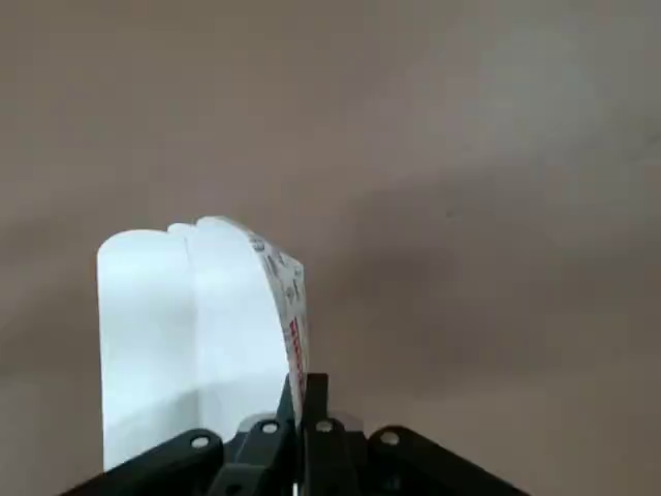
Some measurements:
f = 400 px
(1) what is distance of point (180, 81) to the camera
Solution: Approximately 30.1 cm.
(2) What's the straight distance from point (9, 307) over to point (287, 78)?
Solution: Approximately 31.4 cm.
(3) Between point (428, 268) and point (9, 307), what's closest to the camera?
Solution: Point (428, 268).
